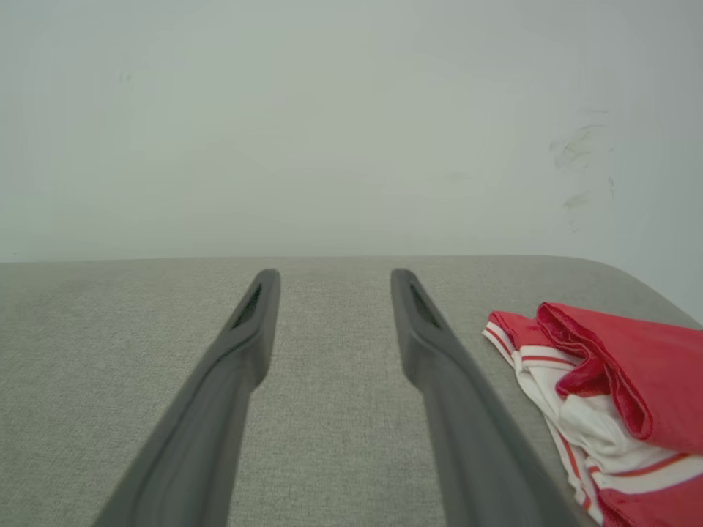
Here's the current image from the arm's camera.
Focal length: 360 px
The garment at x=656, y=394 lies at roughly 21.4 cm from the camera.
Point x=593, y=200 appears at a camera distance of 61.3 cm.
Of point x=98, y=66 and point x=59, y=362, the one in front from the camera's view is point x=59, y=362.
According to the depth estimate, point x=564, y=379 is 25.1 cm from the camera.
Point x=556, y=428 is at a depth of 23.6 cm.
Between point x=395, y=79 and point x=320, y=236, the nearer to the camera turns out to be point x=395, y=79.
